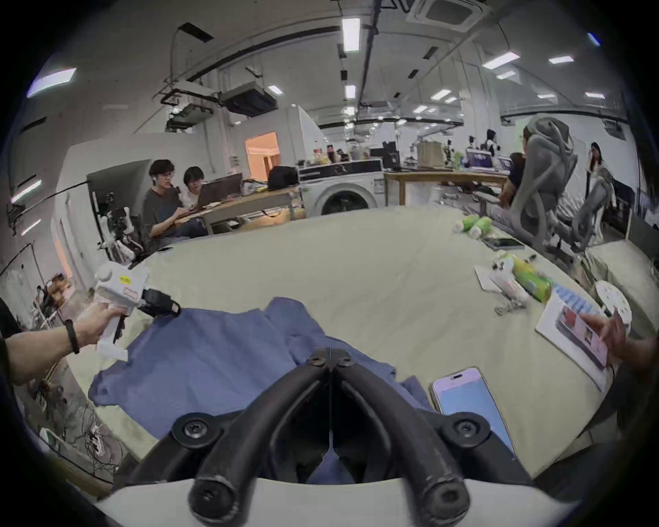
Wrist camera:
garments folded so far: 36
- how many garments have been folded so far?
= 36 garments
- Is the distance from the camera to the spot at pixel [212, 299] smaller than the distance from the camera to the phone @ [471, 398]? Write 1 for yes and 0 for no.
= 0
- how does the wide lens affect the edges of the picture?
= dark, curved edges
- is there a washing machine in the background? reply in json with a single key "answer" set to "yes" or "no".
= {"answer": "yes"}
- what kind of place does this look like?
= a busy office or lab
